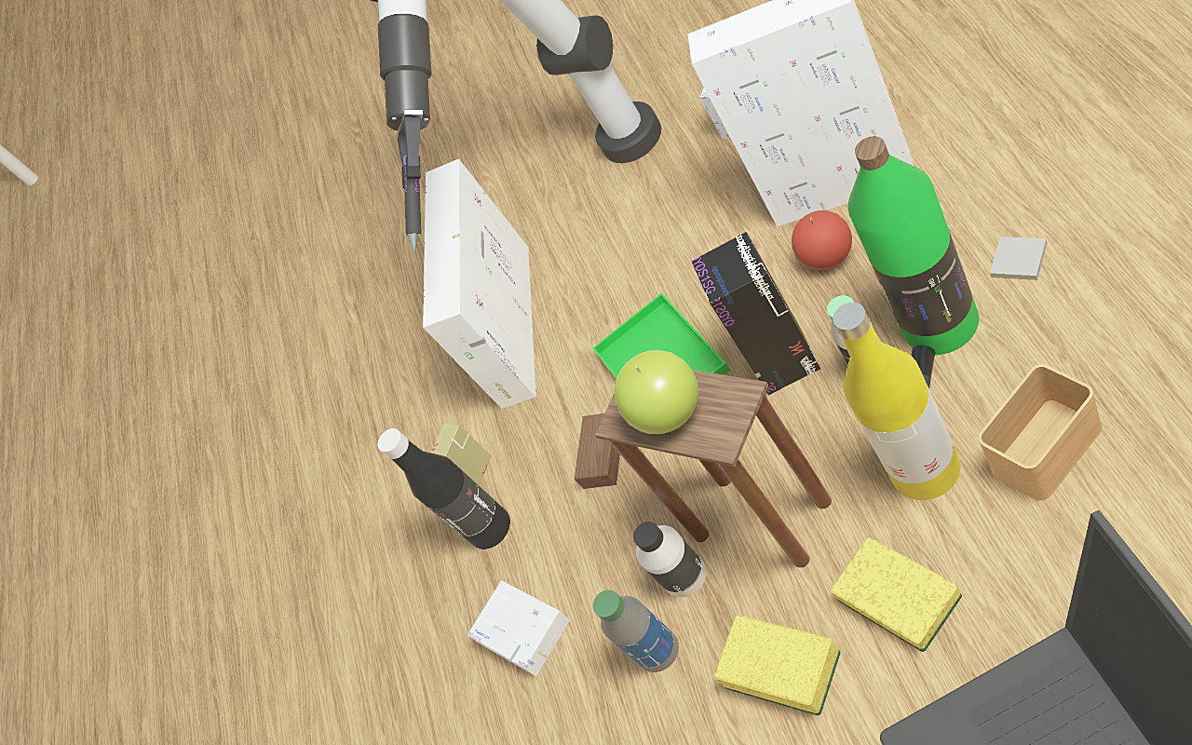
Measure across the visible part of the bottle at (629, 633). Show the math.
Real size ~ 4.8 cm
Endpoints: (618, 646), (650, 612)
Size in pixels = sqrt((650 - 618)**2 + (646 - 612)**2) = 47 px
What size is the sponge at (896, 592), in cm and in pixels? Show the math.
Real size ~ 11.4 cm
Endpoints: (848, 563), (945, 622)
Size in pixels = sqrt((945 - 848)**2 + (622 - 563)**2) = 114 px
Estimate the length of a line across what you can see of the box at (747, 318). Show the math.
Real size ~ 7.1 cm
Endpoints: (727, 330), (783, 299)
Size in pixels = sqrt((783 - 727)**2 + (330 - 299)**2) = 64 px
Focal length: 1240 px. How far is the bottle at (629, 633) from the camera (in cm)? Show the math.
Depth = focal length * real size / size in pixels = 1240 * 4.8 / 47 = 126.6 cm
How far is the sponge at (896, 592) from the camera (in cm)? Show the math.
Depth = focal length * real size / size in pixels = 1240 * 11.4 / 114 = 124.0 cm
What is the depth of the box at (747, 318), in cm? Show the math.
Depth = focal length * real size / size in pixels = 1240 * 7.1 / 64 = 137.6 cm
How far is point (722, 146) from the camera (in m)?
1.750
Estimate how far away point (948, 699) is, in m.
1.196
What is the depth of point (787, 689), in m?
1.246
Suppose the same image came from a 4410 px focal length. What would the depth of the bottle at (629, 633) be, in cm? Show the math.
Depth = focal length * real size / size in pixels = 4410 * 4.8 / 47 = 450.4 cm
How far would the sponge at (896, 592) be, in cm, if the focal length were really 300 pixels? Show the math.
Depth = focal length * real size / size in pixels = 300 * 11.4 / 114 = 30.0 cm
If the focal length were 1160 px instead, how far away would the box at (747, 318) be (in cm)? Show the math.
Depth = focal length * real size / size in pixels = 1160 * 7.1 / 64 = 128.7 cm
